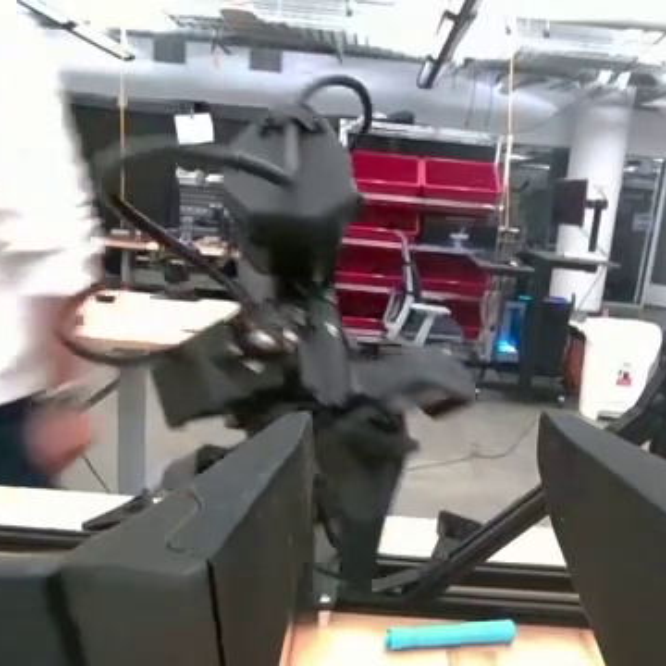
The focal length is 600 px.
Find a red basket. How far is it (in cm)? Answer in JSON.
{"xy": [456, 178], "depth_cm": 461.4}
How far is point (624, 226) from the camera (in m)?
4.671
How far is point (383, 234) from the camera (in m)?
4.615
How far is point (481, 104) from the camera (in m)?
4.905
